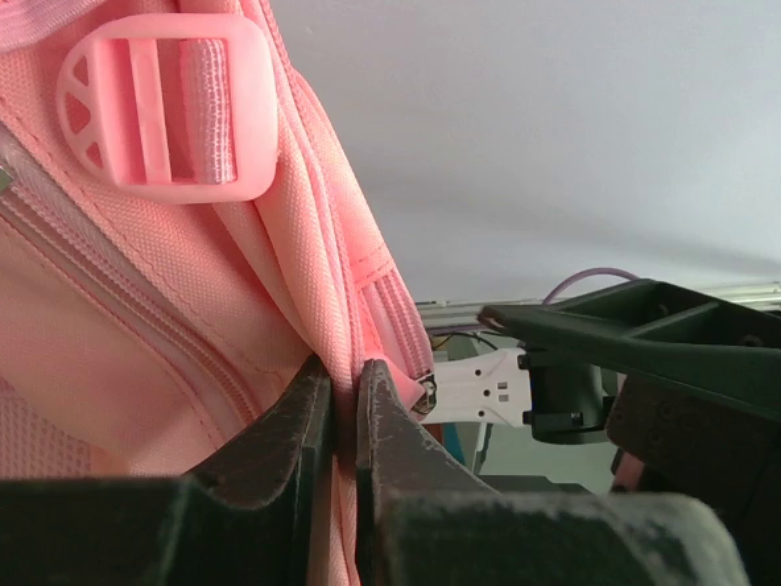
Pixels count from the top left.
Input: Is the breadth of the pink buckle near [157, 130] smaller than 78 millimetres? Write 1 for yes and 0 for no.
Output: 1
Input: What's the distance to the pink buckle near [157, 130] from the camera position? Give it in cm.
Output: The camera sees the pink buckle near [157, 130] at a depth of 12.1 centimetres.
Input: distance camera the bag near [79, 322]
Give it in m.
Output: The bag near [79, 322] sits 0.137 metres from the camera.
